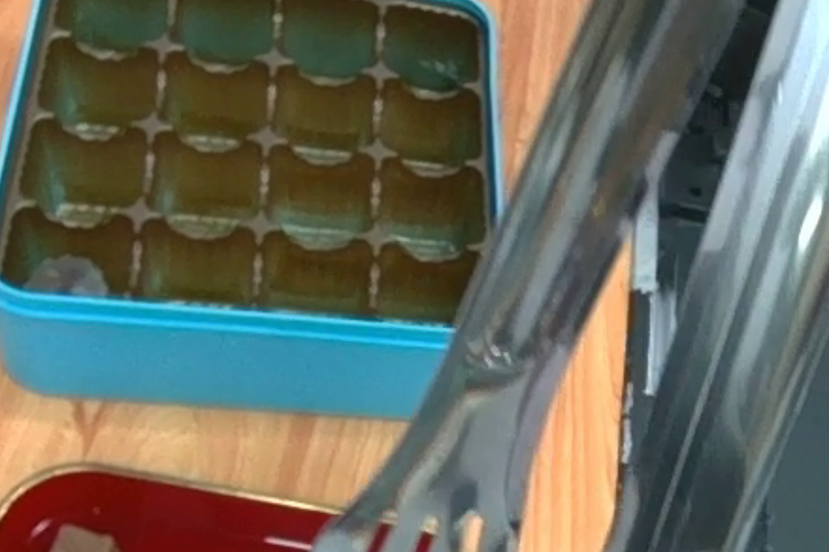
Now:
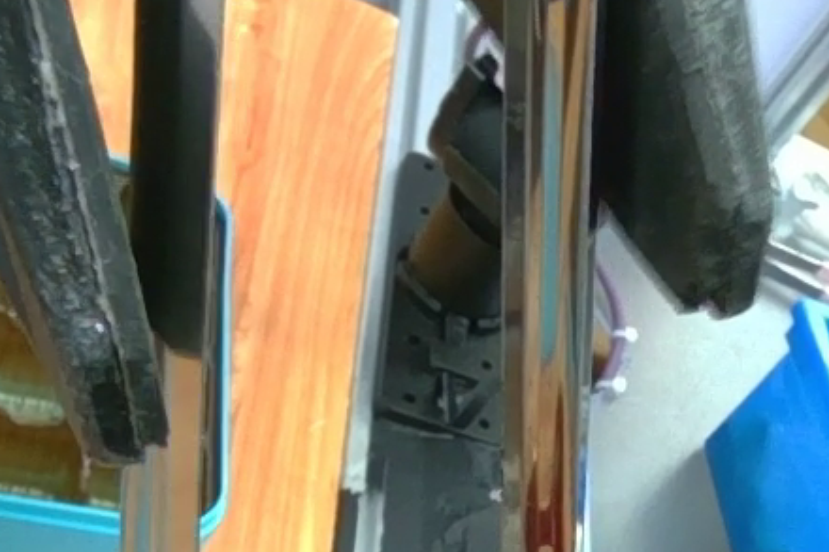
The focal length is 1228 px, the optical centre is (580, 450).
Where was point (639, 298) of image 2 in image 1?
out of view
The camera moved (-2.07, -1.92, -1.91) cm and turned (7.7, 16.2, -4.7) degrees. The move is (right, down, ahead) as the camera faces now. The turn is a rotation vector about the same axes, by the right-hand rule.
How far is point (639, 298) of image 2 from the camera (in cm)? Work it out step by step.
In image 1: out of view, so can't triangulate
Estimated depth ≈ 74.9 cm
